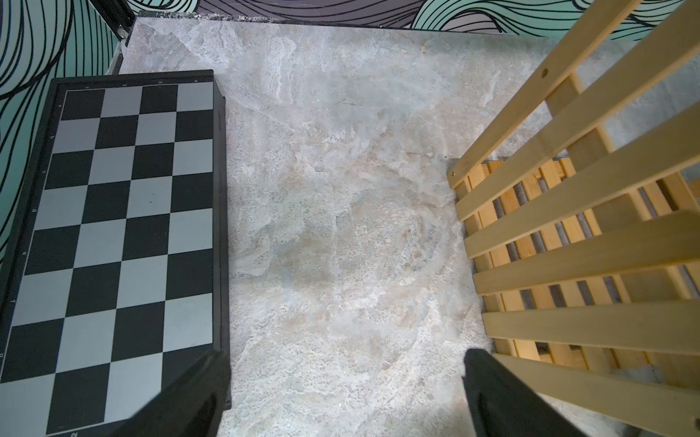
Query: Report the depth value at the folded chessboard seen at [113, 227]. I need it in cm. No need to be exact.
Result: 21
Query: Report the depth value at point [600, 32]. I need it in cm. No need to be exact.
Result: 14
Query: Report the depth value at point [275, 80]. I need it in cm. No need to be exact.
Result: 32
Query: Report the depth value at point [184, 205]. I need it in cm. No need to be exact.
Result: 22
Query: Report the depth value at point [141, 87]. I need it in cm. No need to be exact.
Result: 26
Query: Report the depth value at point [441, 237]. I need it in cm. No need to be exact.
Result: 27
